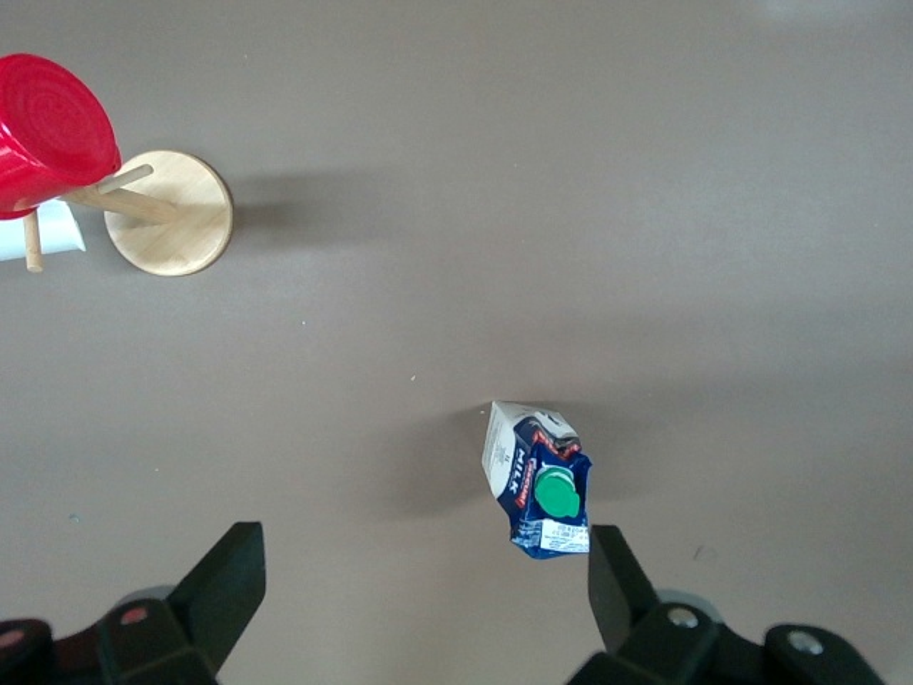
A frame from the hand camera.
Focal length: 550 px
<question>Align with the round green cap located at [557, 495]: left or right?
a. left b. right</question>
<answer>b</answer>
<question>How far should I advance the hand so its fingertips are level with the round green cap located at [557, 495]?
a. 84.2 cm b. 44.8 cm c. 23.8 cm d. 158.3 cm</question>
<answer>c</answer>
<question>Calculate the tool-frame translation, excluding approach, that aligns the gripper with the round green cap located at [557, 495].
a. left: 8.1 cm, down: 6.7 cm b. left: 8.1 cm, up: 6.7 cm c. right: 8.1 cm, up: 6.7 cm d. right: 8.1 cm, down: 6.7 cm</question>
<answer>d</answer>
